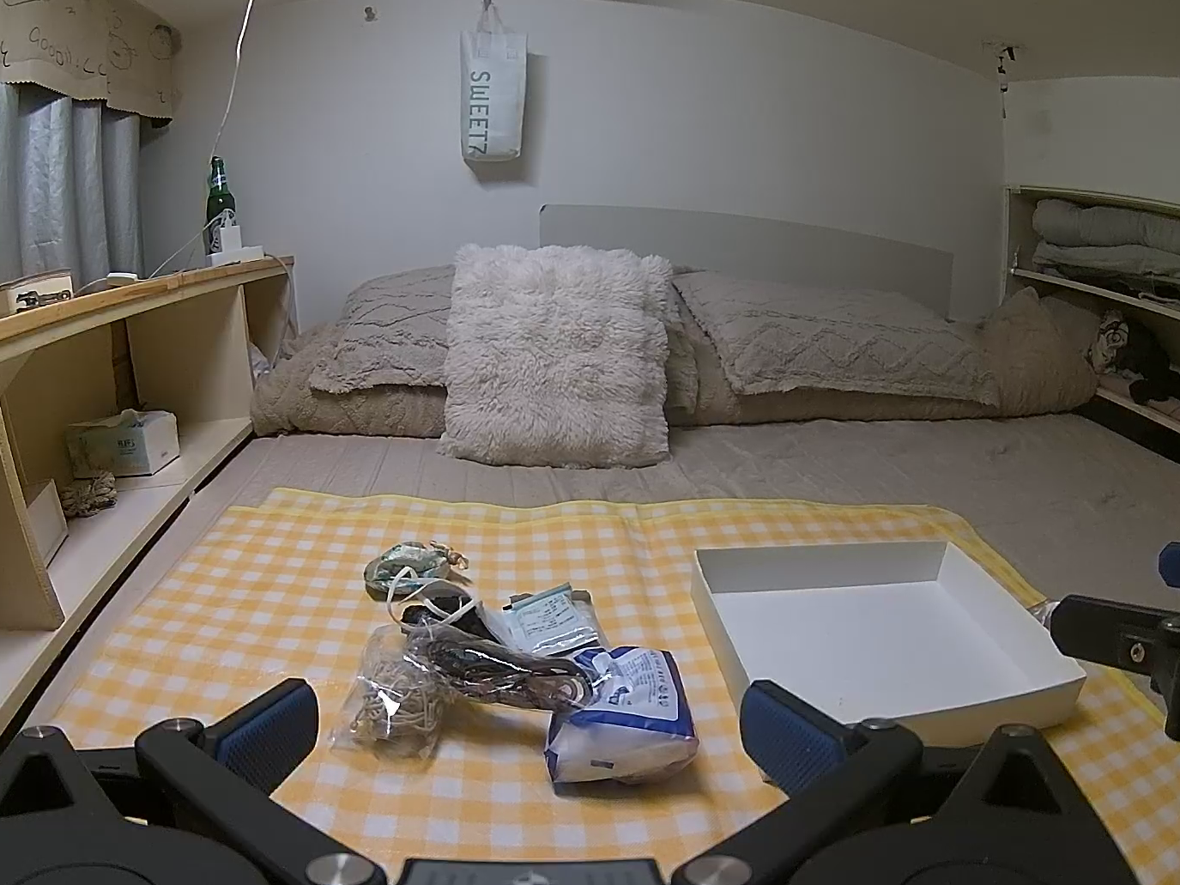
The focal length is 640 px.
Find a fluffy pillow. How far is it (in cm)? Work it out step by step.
Position in the image: (557, 356)
Edge pixels: (446, 354), (666, 358)
Span in pixels = sqrt((666 - 446)**2 + (358 - 354)**2) = 220 px
Real span ~ 35.1 cm
Distance = focal length * real span / span in pixels = 640 * 35.1 / 220 = 102.1 cm
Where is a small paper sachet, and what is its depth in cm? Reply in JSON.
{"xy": [553, 618], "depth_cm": 56.3}
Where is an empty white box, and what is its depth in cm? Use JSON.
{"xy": [883, 639], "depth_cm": 54.2}
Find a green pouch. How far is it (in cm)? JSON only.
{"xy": [402, 568], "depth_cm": 62.3}
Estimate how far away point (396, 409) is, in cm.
106.3
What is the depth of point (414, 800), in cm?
38.8
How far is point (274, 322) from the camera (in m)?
1.291
